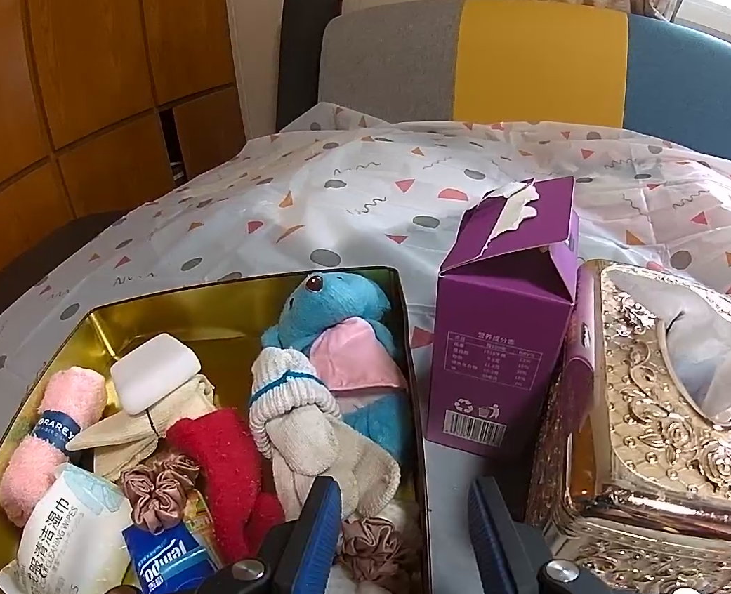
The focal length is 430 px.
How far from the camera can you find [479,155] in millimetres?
679

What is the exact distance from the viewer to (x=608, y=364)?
0.15 m

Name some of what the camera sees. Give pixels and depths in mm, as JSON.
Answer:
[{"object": "blue plush toy", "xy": [340, 313], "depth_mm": 269}, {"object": "rolled pink towel", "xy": [52, 437], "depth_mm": 224}, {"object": "ornate gold tissue box", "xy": [680, 444], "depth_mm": 113}, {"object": "red sock", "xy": [224, 472], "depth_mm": 188}, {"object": "purple carton", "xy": [505, 332], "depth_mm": 183}, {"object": "gold metal tray", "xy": [121, 322], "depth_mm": 344}]

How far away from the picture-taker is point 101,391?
0.28 meters

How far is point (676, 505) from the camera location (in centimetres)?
10.0

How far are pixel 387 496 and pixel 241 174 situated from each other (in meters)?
0.80

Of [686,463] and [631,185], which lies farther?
[631,185]

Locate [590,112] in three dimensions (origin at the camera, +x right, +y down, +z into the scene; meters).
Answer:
(0.464, -0.420, 0.782)

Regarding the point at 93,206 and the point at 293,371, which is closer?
the point at 293,371

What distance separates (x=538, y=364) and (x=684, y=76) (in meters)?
0.92

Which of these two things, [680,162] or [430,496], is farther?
[680,162]

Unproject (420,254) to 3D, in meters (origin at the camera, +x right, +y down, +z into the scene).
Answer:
(0.054, -0.043, 0.430)

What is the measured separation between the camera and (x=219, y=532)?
17.0 cm

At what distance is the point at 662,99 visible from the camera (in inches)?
27.18

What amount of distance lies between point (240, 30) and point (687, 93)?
1398 mm

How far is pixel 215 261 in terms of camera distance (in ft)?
1.55

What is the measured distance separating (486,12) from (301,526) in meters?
1.06

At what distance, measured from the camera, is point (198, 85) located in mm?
1272
